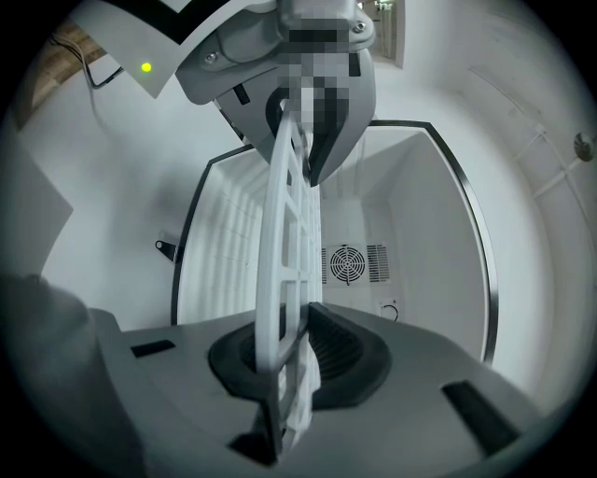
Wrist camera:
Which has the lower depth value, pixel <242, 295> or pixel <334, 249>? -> Pixel <242, 295>.
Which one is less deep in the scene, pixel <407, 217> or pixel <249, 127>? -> Pixel <249, 127>.
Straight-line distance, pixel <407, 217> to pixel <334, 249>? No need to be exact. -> Roughly 0.19m.
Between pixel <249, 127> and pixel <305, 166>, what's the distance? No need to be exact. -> Roughly 0.06m.
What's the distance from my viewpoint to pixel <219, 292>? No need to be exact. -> Roughly 0.23m.
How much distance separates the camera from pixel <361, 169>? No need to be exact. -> Roughly 0.27m.
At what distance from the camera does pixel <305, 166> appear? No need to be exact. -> Roughly 0.11m.
